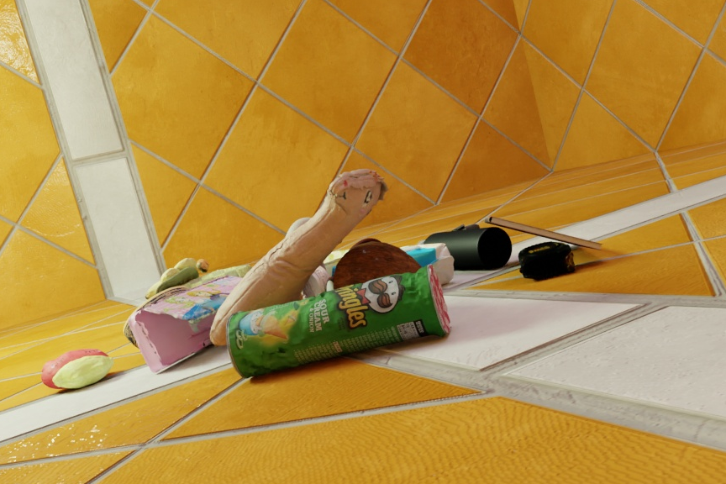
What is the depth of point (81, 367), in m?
1.034
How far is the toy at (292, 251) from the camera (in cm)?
88.2
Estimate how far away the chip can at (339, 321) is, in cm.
78.9
